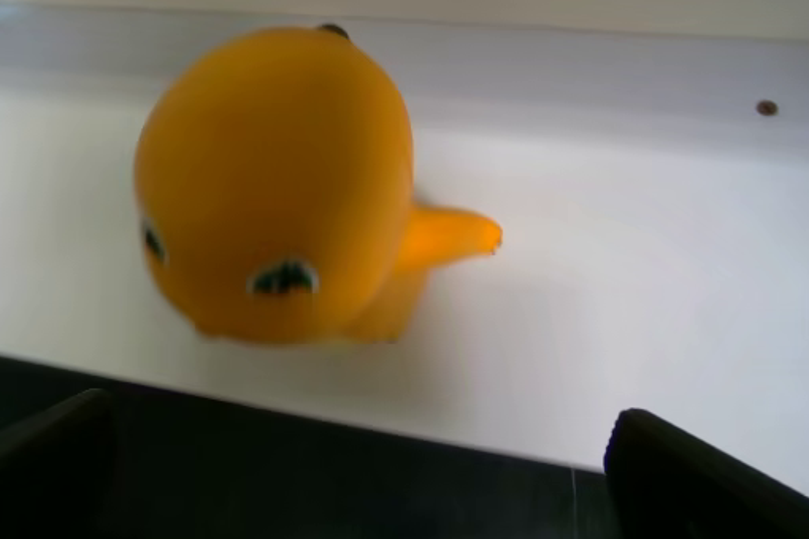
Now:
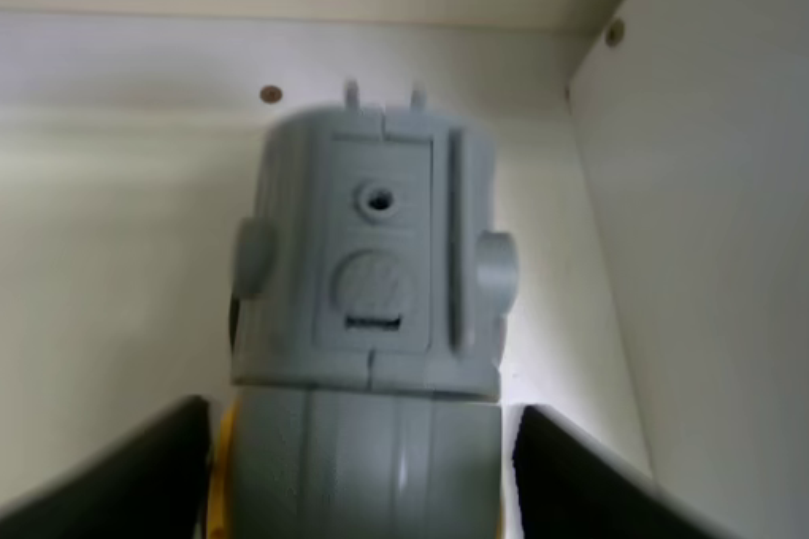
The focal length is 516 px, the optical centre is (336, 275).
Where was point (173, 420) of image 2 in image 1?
on the gripper
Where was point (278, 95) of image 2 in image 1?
[773, 109]
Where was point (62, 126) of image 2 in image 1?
[600, 122]
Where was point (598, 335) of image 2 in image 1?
out of view
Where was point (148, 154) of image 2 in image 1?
[672, 149]
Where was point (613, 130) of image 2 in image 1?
out of view
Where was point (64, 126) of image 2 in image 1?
[601, 122]
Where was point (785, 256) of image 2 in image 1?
out of view
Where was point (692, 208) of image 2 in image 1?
out of view
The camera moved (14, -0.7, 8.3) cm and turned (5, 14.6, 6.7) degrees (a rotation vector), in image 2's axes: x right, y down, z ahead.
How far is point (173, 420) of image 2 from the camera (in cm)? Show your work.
Same point in image 1: it moves with the camera, so can't triangulate
Depth by eye ≈ 9.4 cm
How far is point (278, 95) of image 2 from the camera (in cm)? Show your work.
Same point in image 1: (773, 109)
Lens distortion: small
Corrected for the turn = (773, 109) rotated by (-5, -14.6, -6.7) degrees = (562, 144)
Parallax in x = 562 − 278 = 284 px
Pixels from centre = 562 − 336 = 226 px
Depth = (focal length × move right − pixels from centre × move ahead) / parallax = (516 × 14 − 226 × 8.3) / 284 = (7224 − 1875.8) / 284 = 5348.2 / 284 = 18.8 cm
